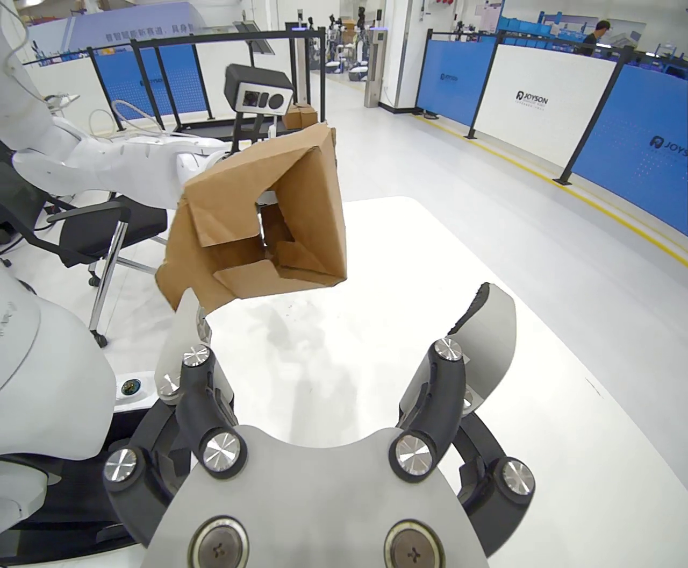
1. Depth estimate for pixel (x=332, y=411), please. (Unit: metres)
0.36 m
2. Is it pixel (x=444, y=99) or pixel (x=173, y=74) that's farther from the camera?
pixel (x=444, y=99)
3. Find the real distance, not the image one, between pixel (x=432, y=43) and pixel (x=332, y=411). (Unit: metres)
4.71 m
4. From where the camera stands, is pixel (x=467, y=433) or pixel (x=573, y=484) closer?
pixel (x=467, y=433)
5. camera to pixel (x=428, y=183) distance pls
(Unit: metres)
2.28 m
